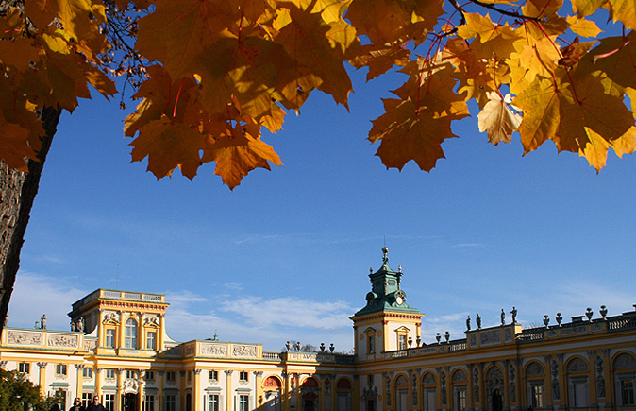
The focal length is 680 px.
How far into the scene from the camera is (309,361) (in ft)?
187

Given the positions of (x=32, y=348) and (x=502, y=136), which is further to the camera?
(x=32, y=348)

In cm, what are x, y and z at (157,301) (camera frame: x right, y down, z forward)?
(-1293, 774, 5424)

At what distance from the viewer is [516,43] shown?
5.49ft

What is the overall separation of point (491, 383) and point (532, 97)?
147 ft

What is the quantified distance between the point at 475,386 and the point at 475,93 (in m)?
45.2

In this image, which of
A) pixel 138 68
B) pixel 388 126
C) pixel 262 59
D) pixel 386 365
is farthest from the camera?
pixel 386 365

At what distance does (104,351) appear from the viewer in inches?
1982

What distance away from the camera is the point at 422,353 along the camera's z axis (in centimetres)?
4963

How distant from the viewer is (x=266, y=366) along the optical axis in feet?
180

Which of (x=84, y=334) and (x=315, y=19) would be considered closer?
(x=315, y=19)

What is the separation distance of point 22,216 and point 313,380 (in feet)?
186

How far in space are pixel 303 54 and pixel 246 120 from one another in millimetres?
441

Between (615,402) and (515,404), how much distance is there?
6.95 m

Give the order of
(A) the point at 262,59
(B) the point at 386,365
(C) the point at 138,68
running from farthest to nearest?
1. (B) the point at 386,365
2. (C) the point at 138,68
3. (A) the point at 262,59

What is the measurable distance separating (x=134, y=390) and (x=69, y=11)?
2074 inches

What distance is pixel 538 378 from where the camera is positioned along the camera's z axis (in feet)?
132

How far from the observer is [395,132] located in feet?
5.70

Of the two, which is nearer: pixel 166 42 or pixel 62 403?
pixel 166 42

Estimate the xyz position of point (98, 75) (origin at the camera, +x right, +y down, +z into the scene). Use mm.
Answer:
(-679, -403, 2109)

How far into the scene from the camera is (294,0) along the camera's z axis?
1472mm

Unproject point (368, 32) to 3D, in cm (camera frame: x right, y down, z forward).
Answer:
(10, -36, 141)

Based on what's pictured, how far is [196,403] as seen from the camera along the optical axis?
50.5 metres
